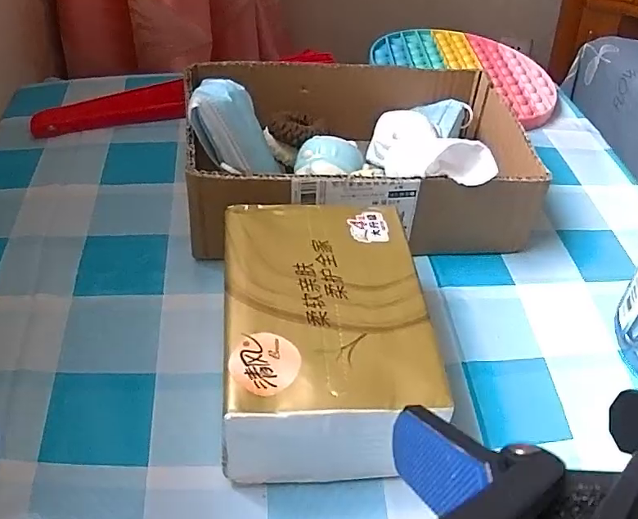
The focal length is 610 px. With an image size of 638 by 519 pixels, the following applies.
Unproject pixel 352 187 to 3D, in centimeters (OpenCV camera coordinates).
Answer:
(2.0, -4.0, 34.6)

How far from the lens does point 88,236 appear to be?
385 millimetres

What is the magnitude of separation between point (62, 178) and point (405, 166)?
0.827 ft

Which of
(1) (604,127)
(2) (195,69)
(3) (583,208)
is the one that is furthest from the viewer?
(1) (604,127)

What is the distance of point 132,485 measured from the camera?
0.26 meters

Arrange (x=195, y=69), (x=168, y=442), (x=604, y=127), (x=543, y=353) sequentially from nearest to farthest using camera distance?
(x=168, y=442) < (x=543, y=353) < (x=195, y=69) < (x=604, y=127)

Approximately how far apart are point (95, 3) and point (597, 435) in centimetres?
64.3

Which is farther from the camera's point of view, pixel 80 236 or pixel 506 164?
pixel 506 164

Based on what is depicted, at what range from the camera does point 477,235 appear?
389 mm

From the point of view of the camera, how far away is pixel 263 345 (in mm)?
255

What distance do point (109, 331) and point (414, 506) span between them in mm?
191

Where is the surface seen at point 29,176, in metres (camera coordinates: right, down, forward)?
(-0.221, -0.065, 0.429)

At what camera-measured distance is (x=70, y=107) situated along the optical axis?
48.3 centimetres

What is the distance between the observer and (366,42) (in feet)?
4.15

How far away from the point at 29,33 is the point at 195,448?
1.638 feet

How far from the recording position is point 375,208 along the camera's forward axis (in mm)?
331

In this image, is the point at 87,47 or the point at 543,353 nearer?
the point at 543,353

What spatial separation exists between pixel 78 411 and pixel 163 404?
0.04 metres

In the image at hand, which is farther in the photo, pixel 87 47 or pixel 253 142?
pixel 87 47

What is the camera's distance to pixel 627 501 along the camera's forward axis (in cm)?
7.9

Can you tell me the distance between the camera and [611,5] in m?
1.05

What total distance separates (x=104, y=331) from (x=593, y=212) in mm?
375

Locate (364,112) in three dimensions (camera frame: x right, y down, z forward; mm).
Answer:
(37, -112, 463)
